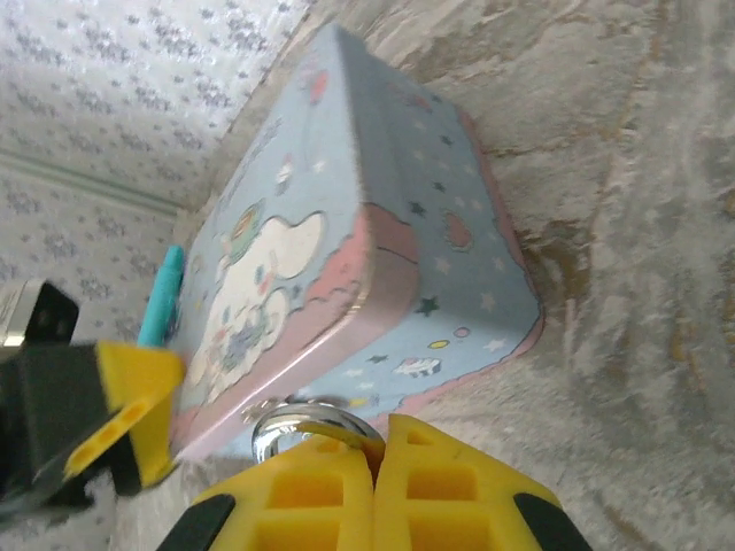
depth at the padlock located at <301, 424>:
8 cm.
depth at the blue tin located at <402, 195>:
13 cm.
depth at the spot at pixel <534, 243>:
16 cm.
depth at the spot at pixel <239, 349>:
17 cm.
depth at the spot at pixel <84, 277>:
74 cm.
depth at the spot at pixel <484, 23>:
22 cm.
